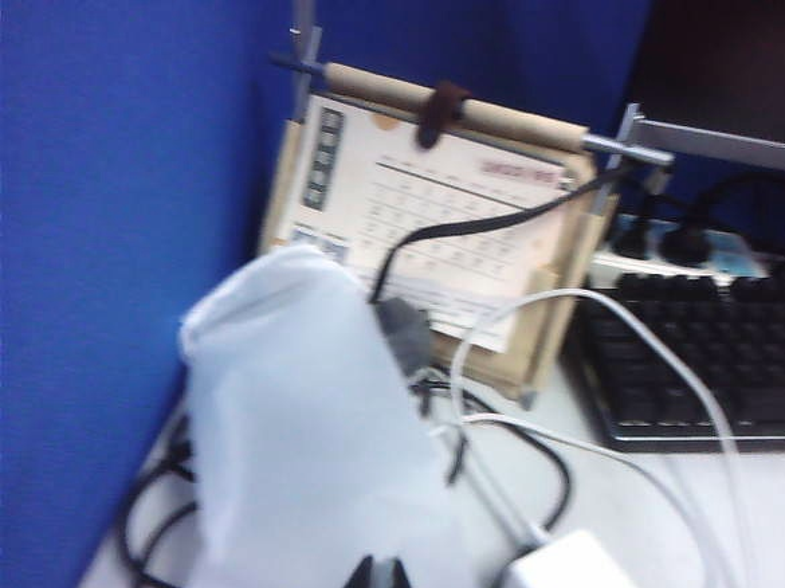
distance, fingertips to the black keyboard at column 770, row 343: 0.376 metres
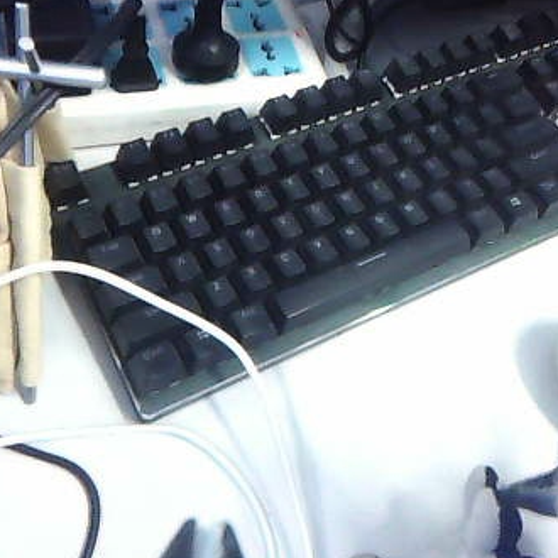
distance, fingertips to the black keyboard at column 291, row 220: 0.298 metres
